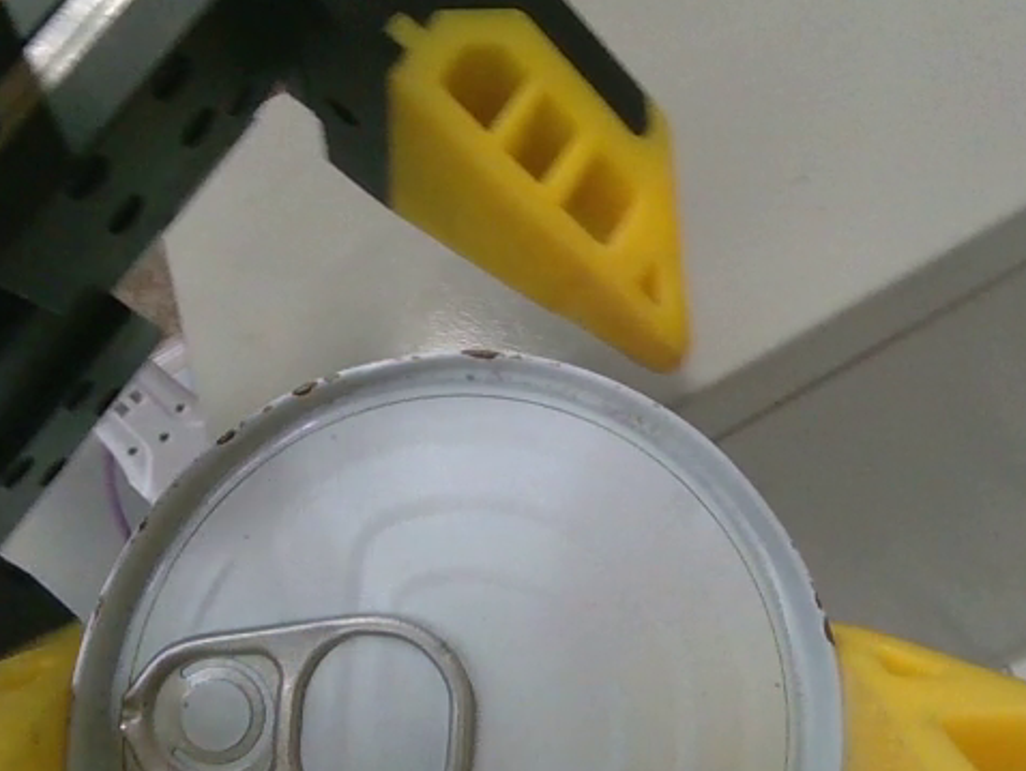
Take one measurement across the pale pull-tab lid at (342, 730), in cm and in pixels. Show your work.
Actual size ~ 3.4 cm
Edges: (123, 730), (473, 730)
Size in the image = 473 - 123 = 350 px
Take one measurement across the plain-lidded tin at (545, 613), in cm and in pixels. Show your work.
Actual size ~ 7.1 cm
Edges: (97, 613), (821, 613)
Size in the image = 821 - 97 = 724 px
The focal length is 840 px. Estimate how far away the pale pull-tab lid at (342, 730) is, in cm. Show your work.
Depth = focal length * actual size / size in the image = 840 * 3.4 / 350 = 8.2 cm
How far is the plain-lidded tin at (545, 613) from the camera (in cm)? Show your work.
Depth = focal length * actual size / size in the image = 840 * 7.1 / 724 = 8.2 cm
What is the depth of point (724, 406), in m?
0.18
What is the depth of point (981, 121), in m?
0.19
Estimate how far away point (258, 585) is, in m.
0.09
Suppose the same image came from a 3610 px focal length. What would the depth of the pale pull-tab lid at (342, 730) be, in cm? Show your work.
Depth = focal length * actual size / size in the image = 3610 * 3.4 / 350 = 35.1 cm
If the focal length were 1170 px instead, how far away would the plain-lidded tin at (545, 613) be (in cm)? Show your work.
Depth = focal length * actual size / size in the image = 1170 * 7.1 / 724 = 11.5 cm
